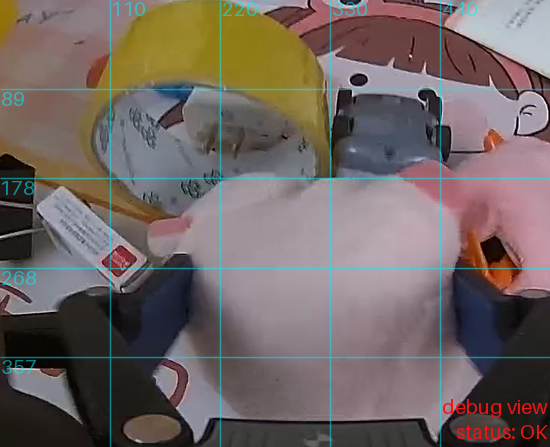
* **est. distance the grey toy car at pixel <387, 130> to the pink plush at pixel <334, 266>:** 9.2 cm
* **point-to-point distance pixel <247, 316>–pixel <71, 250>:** 10.7 cm
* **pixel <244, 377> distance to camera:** 12.5 cm
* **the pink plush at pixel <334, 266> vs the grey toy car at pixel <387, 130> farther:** the grey toy car
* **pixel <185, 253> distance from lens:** 13.4 cm
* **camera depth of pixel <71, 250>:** 20.1 cm
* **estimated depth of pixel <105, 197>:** 24.4 cm
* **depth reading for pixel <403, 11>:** 32.7 cm
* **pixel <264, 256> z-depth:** 12.3 cm
